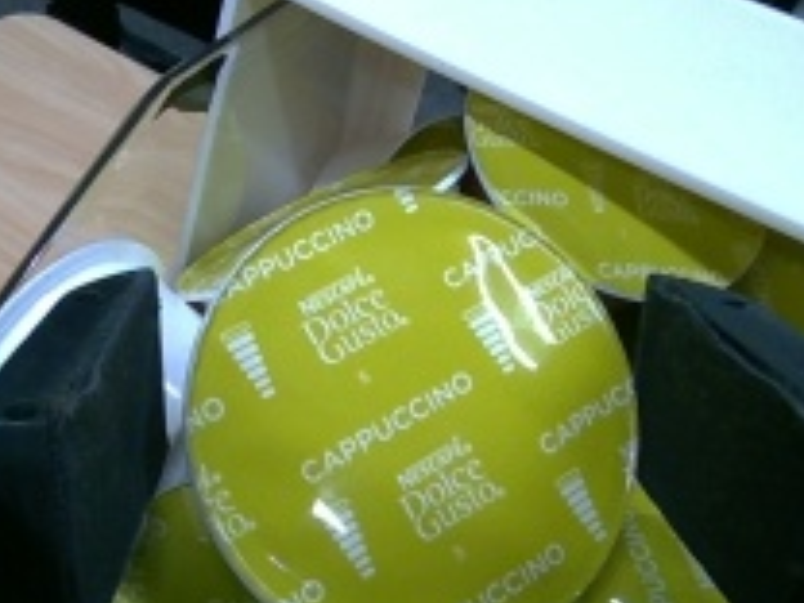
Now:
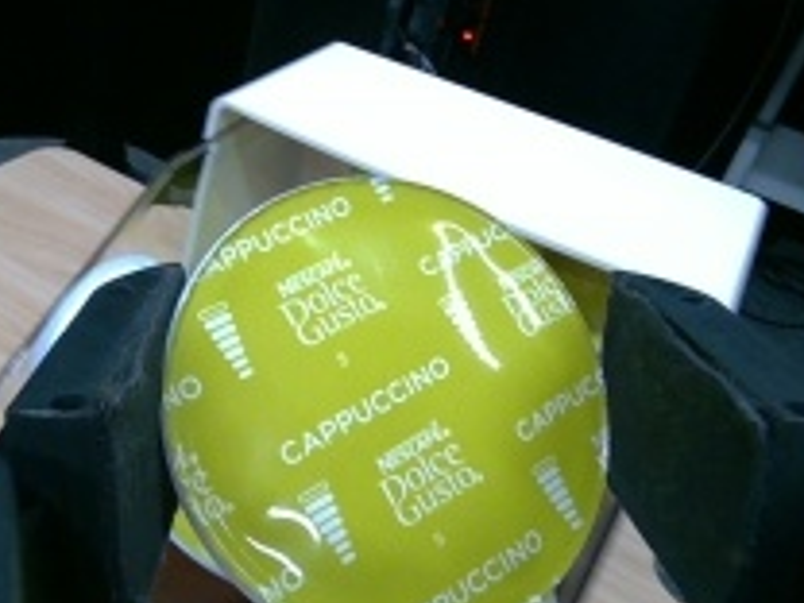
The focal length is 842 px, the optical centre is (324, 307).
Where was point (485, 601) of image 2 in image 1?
moved
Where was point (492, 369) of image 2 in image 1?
moved
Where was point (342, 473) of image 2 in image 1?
moved
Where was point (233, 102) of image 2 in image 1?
out of view
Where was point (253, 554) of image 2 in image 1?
moved
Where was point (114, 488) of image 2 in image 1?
on the gripper
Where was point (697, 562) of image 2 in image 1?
on the gripper
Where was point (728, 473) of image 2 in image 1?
on the gripper
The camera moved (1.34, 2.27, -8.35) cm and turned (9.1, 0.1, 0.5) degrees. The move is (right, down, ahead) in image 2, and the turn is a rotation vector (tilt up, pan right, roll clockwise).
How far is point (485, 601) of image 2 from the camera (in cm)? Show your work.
Match in image 1: it moved, so can't triangulate
Depth ≈ 9.1 cm
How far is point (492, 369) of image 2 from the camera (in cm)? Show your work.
Match in image 1: it moved, so can't triangulate
Depth ≈ 9.5 cm
